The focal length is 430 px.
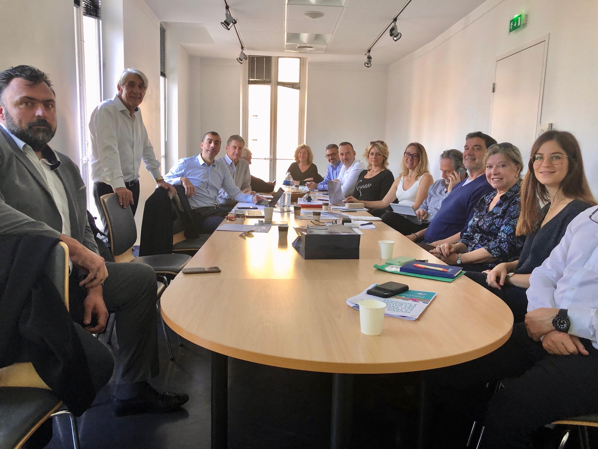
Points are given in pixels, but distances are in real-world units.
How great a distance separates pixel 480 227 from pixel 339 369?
1965 millimetres

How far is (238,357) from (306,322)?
25 centimetres

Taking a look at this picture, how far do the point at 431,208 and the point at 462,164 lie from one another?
0.53 metres

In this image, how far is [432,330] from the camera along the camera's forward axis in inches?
47.5

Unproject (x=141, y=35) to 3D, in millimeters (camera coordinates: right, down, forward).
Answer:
(-2060, -2463, 5625)

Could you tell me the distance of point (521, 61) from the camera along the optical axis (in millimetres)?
4605

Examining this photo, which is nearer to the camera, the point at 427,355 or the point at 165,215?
the point at 427,355

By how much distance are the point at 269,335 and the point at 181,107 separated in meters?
7.89

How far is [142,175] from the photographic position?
6.02m

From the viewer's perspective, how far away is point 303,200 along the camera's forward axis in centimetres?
441

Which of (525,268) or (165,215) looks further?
(165,215)

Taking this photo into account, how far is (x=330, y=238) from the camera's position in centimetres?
198

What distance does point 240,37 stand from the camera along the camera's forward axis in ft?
23.9

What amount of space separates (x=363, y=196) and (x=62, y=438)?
4047 mm

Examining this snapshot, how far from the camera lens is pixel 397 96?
8.90 m

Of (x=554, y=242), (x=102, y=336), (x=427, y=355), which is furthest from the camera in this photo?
(x=102, y=336)

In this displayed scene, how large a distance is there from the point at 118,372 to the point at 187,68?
8.04 meters

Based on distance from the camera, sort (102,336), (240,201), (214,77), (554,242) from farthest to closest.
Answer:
(214,77) → (240,201) → (102,336) → (554,242)

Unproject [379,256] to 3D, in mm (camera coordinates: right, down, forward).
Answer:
(391, 154, 2082)

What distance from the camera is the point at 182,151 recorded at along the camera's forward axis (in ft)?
28.1

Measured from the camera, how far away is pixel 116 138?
343 cm

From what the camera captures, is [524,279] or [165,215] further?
[165,215]

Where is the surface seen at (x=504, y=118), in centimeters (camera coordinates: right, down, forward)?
(236, -121, 494)
